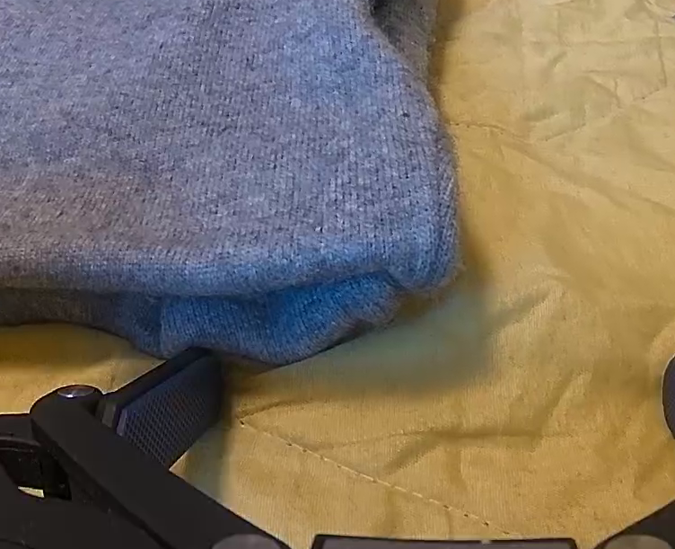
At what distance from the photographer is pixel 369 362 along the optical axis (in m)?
0.15

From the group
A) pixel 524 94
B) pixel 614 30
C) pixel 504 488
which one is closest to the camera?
pixel 504 488

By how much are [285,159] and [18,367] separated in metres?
0.09

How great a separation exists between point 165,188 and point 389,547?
0.390 ft

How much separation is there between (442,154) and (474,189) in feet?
0.15

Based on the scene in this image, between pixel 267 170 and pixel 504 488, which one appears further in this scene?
pixel 267 170

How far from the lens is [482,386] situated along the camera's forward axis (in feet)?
0.46

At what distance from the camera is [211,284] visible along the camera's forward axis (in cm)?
13.8

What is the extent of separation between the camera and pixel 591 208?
6.94 inches

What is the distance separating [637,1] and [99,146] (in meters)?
0.25

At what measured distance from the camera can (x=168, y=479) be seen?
0.243 feet

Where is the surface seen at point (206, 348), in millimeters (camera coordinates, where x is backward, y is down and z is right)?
(-144, 16, -29)

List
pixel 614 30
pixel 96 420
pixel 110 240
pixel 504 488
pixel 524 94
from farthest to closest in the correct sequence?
pixel 614 30 > pixel 524 94 > pixel 110 240 > pixel 504 488 > pixel 96 420

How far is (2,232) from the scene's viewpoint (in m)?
0.15

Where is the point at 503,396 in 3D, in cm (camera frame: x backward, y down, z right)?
(-13.9, 2.7, 3.5)

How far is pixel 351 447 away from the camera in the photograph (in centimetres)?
13.5

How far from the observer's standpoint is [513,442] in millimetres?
133

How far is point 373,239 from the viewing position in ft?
0.43

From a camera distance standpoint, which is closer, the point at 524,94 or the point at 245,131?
the point at 245,131

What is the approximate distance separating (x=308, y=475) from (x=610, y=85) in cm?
17.7

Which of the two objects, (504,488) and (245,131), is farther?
(245,131)

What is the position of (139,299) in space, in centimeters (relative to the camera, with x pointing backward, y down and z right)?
(-15.0, 0.6, -4.6)

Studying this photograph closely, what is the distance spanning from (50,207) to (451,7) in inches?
7.91
